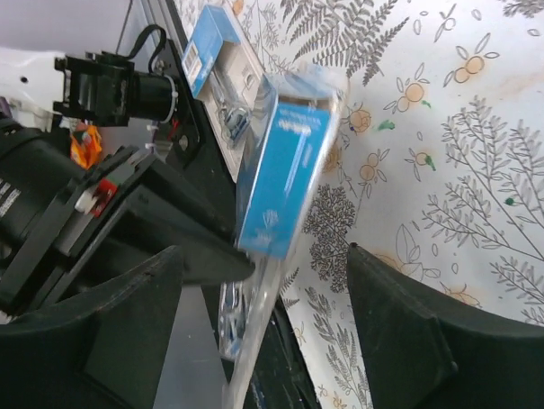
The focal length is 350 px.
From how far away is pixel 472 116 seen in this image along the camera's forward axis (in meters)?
0.20

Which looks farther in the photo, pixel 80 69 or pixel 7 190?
pixel 80 69

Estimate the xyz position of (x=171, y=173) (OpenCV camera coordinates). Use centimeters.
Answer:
(-5.9, -1.8, 20.8)

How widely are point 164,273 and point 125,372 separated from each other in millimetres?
38

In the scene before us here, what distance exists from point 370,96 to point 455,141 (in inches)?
2.80

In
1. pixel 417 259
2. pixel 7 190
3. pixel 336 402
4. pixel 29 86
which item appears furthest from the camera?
pixel 29 86

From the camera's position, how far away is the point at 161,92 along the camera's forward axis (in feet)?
1.53

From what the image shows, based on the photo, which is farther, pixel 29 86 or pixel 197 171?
pixel 197 171

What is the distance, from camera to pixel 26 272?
0.16m

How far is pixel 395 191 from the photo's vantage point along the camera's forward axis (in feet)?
0.78

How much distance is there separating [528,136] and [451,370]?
163 mm

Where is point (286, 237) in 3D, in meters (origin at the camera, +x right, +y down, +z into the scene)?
(0.006, 0.014, 0.153)

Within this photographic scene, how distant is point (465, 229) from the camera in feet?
0.67

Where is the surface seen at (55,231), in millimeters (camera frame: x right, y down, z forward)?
(-99, 12, 159)

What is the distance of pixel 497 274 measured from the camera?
0.625 feet

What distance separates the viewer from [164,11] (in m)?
0.54

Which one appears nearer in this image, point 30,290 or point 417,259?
point 30,290

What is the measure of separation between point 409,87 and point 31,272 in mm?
240

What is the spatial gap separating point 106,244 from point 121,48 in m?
0.68

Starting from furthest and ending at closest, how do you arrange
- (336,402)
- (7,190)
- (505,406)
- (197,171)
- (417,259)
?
1. (197,171)
2. (336,402)
3. (417,259)
4. (7,190)
5. (505,406)

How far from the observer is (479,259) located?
197mm

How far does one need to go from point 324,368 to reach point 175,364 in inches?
12.48

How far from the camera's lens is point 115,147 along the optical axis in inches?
29.43
